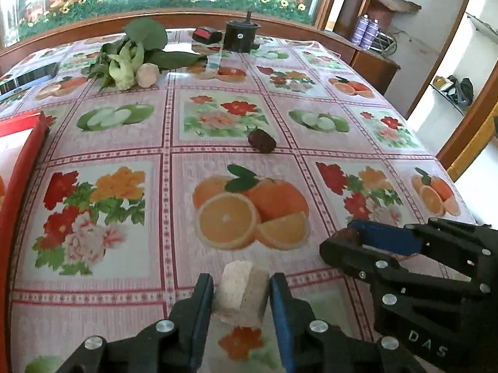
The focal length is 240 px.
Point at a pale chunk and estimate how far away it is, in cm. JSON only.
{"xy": [240, 297], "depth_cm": 10.3}
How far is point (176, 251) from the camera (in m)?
0.146
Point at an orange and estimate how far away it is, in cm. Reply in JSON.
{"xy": [227, 219], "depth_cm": 16.6}
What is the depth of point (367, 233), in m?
0.153
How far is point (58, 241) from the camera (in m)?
0.130
